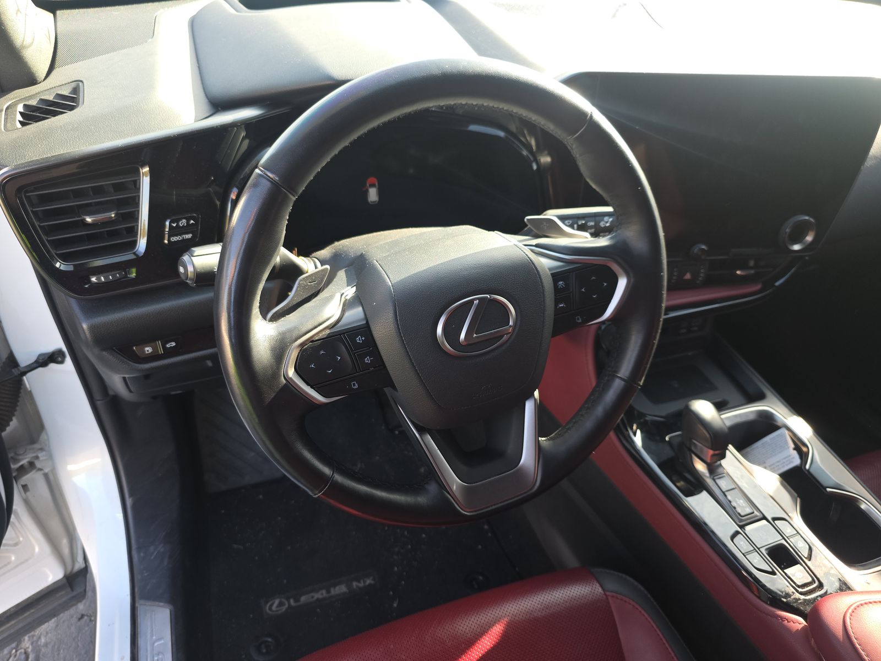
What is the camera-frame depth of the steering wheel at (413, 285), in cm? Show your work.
Edge pixels: (439, 60), (439, 525)
Actual size across the line of sight ≈ 38.9 cm
Size in pixels = 525 − 60 = 465 px
Focal length ≈ 590 px
Distance = focal length × actual size / size in pixels = 590 × 38.9 / 465 = 49.4 cm
